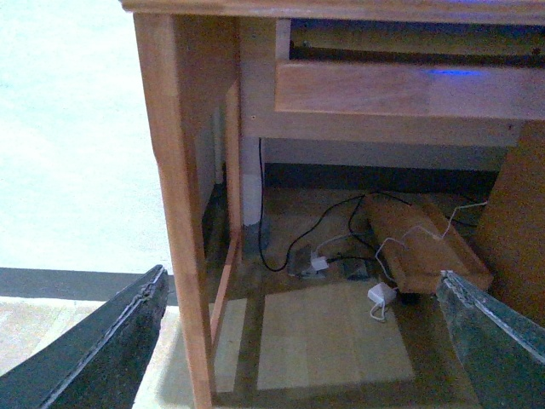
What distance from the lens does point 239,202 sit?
0.94 m

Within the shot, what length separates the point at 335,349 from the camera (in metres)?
0.86

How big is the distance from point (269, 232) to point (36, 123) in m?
0.78

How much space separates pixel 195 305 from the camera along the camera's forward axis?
51.0 centimetres

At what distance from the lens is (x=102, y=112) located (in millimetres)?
646

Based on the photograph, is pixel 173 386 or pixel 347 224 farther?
pixel 347 224

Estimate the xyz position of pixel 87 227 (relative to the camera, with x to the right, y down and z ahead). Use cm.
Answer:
(-42.9, 4.3, 78.4)

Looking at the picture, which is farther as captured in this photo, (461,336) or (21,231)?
(21,231)

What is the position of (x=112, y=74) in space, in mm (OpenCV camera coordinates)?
(-288, -243, 609)

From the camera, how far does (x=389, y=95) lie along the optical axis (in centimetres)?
32.7

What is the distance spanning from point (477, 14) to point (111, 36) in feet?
1.83

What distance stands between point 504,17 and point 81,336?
355 mm

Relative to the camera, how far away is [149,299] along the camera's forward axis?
87mm

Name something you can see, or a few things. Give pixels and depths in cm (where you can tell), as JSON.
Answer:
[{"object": "white charger block", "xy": [379, 295], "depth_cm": 97.5}, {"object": "little wooden stand", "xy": [421, 250]}, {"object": "desk leg", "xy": [174, 170], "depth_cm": 39.0}]

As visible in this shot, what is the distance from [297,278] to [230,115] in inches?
21.87

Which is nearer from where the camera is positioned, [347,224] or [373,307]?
[373,307]

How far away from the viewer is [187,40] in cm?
34.3

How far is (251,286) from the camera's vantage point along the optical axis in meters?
1.04
